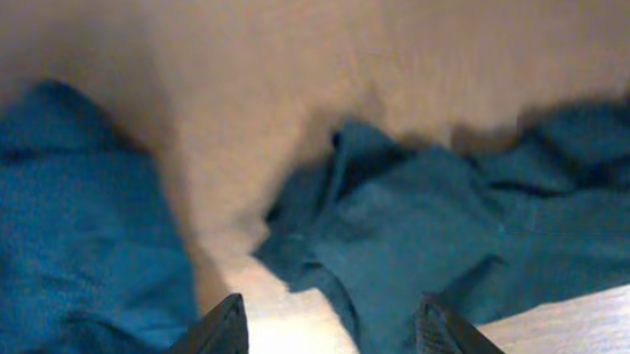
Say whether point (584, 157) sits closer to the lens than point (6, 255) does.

yes

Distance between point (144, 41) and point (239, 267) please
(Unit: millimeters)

221 mm

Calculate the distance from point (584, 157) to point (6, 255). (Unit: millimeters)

470 mm

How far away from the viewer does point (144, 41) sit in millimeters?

344 mm

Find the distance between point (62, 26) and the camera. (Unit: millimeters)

369 mm

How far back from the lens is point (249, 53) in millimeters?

317 mm

